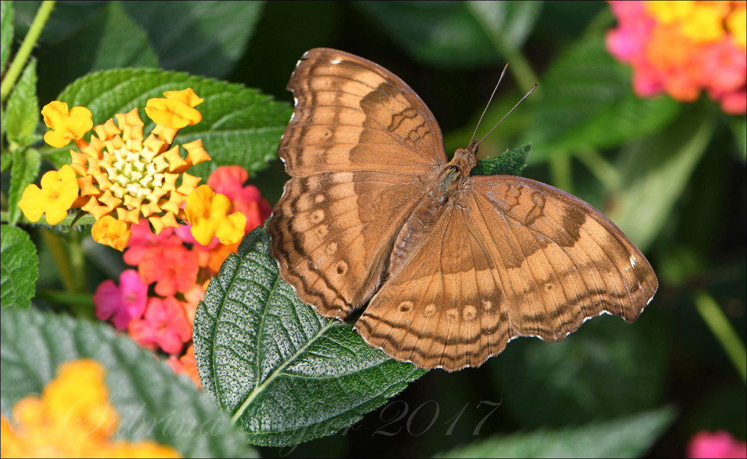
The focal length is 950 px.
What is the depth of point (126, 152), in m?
0.123
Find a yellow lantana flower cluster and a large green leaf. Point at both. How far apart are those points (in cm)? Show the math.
Yellow lantana flower cluster: pixel (120, 169), depth: about 12.2 cm
Large green leaf: pixel (222, 113), depth: about 13.6 cm
Difference across the image: about 1.4 cm
Depth difference = 13.6 - 12.2 = 1.4 cm
Distance = sqrt(difference across the image^2 + depth difference^2) = sqrt(1.4^2 + 1.4^2) = 2.0 cm
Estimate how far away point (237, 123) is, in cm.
13.7
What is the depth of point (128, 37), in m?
0.145
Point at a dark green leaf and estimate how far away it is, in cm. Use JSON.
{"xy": [285, 354], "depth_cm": 12.0}
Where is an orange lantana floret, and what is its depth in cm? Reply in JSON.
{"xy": [50, 196], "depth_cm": 11.8}
